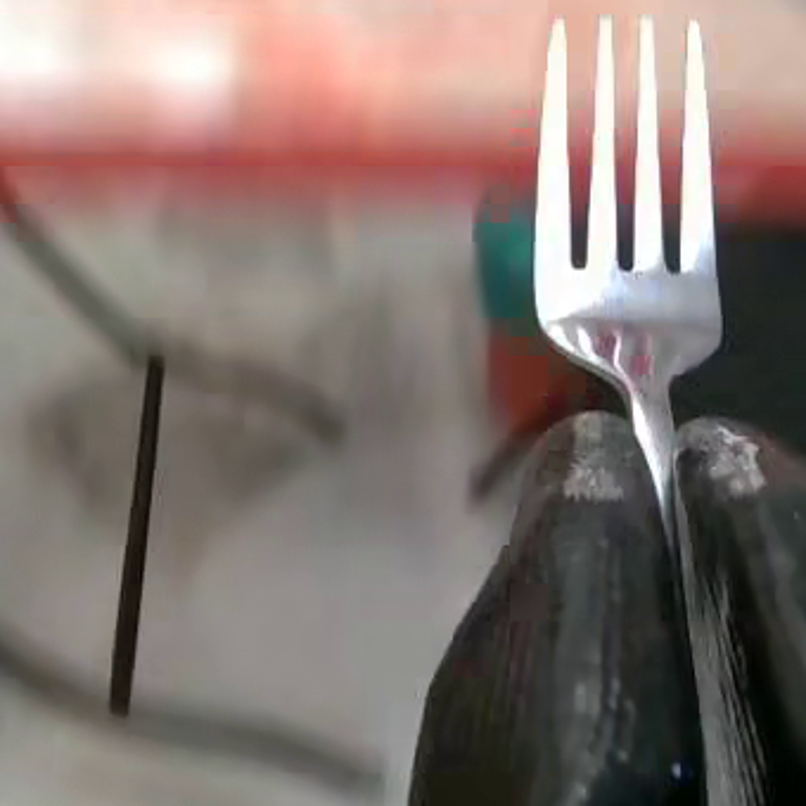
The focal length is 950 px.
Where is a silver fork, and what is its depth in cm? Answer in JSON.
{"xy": [643, 323], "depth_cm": 11.3}
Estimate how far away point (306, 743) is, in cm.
87.9
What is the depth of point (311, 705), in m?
0.91
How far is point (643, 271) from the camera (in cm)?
11.6
